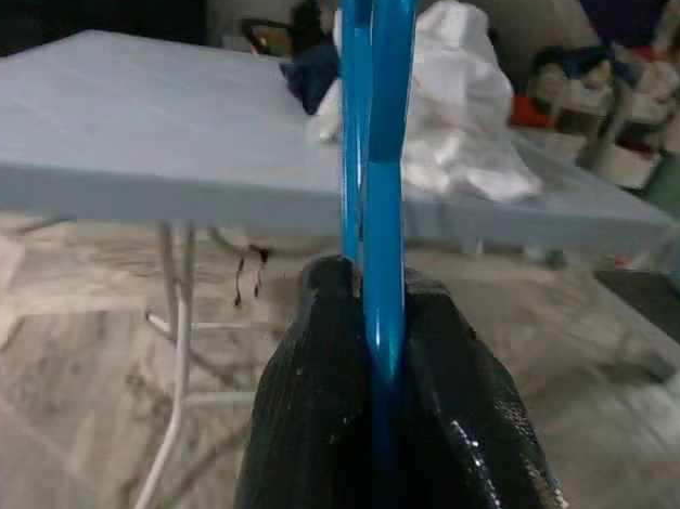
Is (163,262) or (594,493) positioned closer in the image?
(163,262)

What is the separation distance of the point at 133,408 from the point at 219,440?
7.75 inches

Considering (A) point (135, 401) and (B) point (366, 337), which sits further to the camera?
(A) point (135, 401)

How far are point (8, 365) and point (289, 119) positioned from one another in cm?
89.7

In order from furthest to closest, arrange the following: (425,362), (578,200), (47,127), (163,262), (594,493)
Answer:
(594,493), (163,262), (578,200), (47,127), (425,362)

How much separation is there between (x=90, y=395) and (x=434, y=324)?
3.477 feet

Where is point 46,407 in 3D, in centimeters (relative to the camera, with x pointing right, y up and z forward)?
(-59.6, -31.1, 89.7)

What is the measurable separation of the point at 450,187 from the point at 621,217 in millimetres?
175

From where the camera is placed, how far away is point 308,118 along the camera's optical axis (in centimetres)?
52.0

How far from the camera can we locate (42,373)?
0.958 m

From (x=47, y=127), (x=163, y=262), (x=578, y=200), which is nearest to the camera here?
(x=47, y=127)

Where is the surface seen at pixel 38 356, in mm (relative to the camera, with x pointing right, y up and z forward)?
(-675, -230, 989)

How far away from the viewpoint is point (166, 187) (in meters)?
0.320

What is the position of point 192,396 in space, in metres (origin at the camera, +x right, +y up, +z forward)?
(-0.275, -0.266, 0.824)

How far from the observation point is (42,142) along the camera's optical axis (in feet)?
1.067

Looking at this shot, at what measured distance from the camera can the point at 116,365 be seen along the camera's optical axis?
3.289 feet

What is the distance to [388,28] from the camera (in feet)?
0.225

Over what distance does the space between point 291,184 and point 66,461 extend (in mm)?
799

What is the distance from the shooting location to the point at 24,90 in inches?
16.76

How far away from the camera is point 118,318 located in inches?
44.19

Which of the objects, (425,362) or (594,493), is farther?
(594,493)

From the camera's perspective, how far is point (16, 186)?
0.290 metres

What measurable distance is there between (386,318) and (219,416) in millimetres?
971
